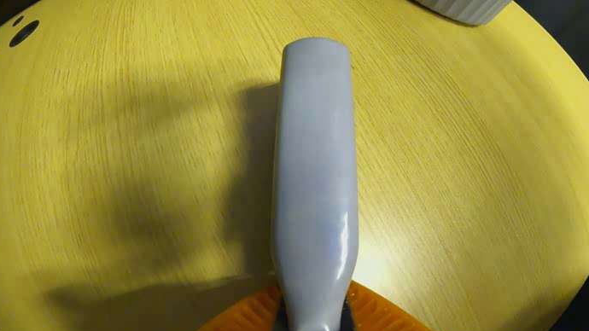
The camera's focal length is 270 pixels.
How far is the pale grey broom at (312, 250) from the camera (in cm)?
9.4
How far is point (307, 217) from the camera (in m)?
0.089
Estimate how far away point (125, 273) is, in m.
0.109
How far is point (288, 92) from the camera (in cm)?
10.3
